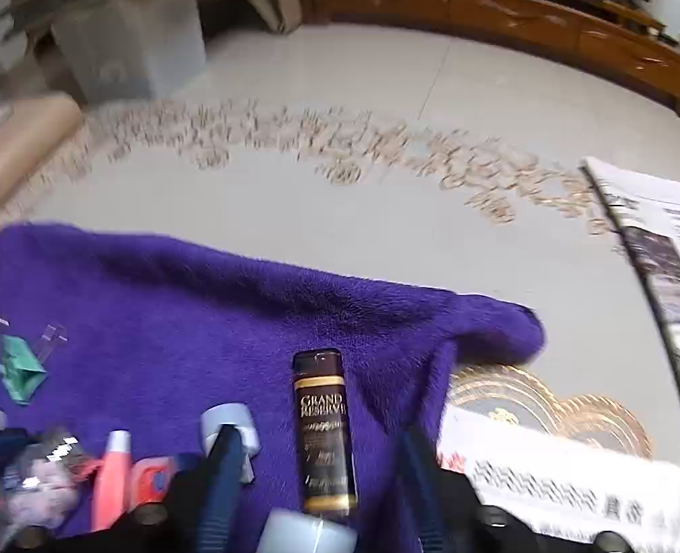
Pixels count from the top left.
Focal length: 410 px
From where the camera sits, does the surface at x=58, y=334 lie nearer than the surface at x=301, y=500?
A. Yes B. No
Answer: B. No
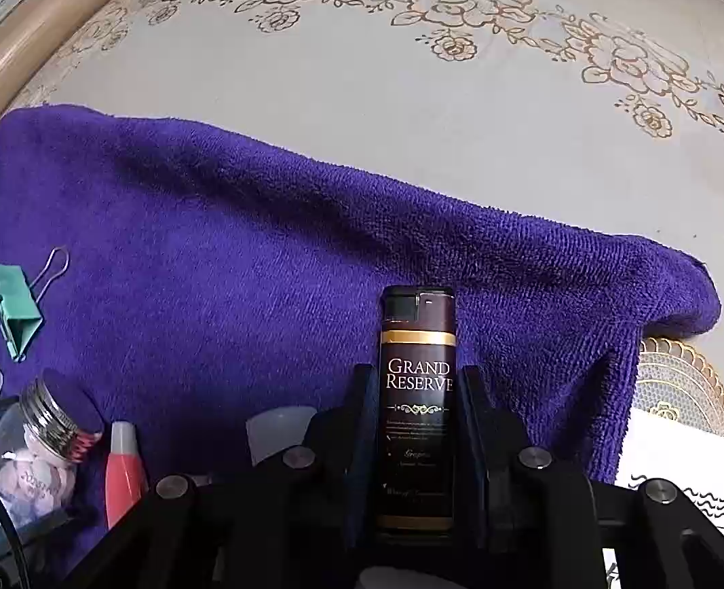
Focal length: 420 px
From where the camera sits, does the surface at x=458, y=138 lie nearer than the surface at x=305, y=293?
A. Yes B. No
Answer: B. No
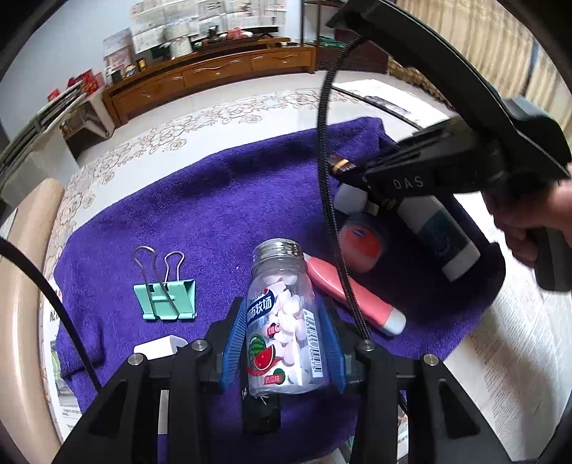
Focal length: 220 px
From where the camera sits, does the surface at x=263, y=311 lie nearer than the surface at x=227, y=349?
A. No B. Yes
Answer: A. No
